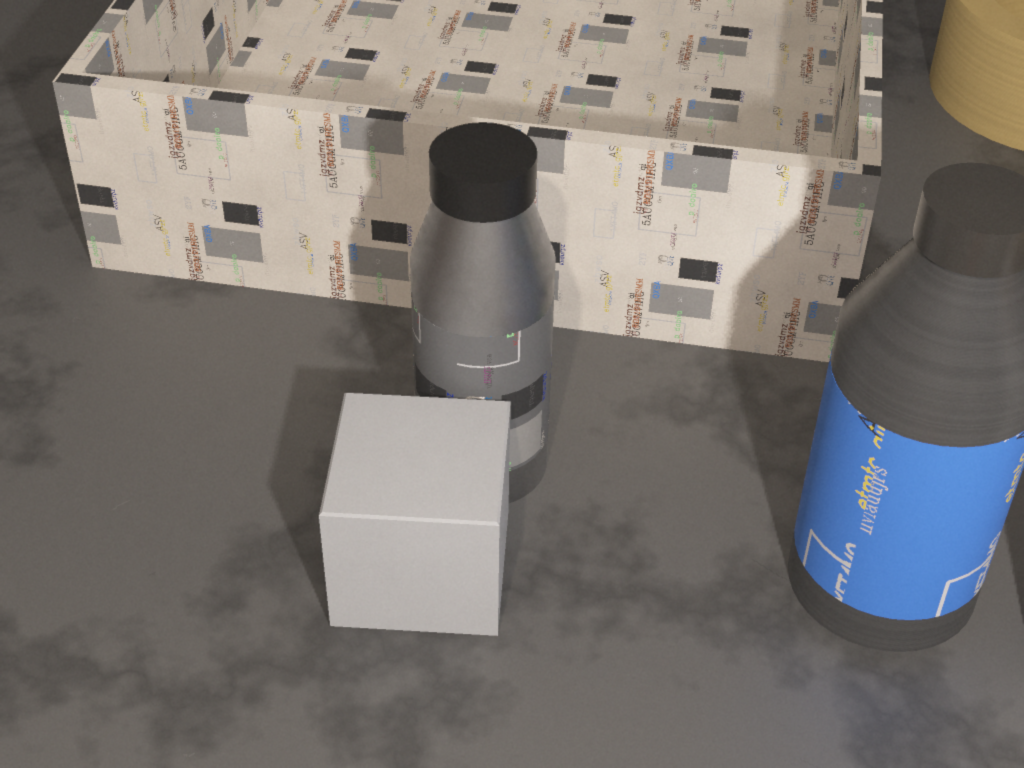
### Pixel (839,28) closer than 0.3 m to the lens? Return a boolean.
false

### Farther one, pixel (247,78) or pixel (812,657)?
pixel (247,78)

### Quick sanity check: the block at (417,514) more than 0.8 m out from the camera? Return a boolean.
false

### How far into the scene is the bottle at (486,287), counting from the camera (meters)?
around 0.430 m

